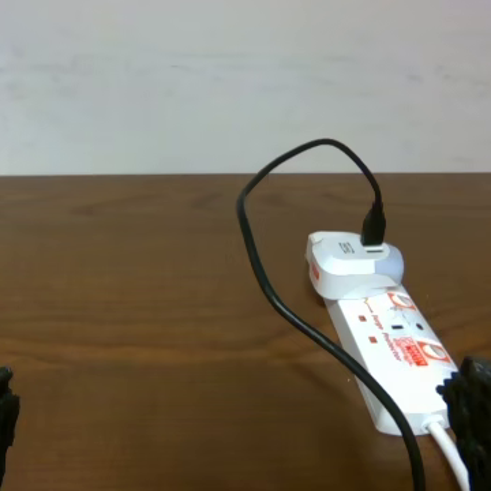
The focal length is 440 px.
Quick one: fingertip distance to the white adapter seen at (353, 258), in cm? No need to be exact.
27 centimetres

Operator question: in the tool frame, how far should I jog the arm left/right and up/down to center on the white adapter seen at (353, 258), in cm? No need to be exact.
right by 10 centimetres / down by 8 centimetres

